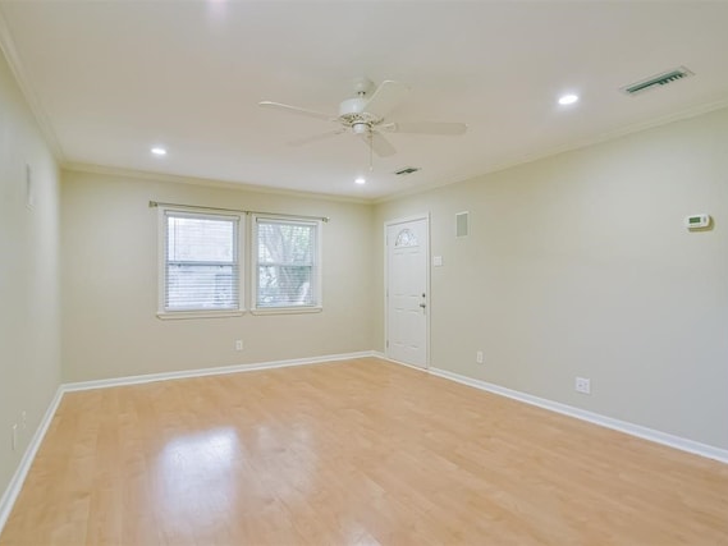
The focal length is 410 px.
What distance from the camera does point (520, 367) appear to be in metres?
4.33

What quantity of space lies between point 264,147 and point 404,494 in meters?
3.21

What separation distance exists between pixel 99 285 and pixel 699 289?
19.0 ft

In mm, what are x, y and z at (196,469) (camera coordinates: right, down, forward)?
(-1119, 1316, 2723)

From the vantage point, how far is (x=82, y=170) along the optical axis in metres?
4.65

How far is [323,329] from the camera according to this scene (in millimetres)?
6253

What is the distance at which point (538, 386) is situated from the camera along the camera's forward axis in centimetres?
416

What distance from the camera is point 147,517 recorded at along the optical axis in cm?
219

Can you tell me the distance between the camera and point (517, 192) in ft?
14.4

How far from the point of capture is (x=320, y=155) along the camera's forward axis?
13.8ft

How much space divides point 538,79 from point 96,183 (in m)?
4.72

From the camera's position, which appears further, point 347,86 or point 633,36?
point 347,86

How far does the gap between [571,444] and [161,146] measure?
4466 mm

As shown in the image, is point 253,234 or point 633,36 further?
point 253,234

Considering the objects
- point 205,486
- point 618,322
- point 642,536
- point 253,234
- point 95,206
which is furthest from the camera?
point 253,234

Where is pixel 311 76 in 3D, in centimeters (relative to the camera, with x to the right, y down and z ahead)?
(-33, -124, 257)

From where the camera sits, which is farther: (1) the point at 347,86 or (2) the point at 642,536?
(1) the point at 347,86

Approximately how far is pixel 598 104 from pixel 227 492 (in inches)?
144

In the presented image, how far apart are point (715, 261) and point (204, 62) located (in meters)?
3.72

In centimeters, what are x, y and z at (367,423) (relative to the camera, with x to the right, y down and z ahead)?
(3, 133, 359)

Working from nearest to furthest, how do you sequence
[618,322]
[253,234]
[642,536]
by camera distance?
[642,536] → [618,322] → [253,234]

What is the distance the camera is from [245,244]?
561 cm

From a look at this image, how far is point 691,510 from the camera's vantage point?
2.26 metres
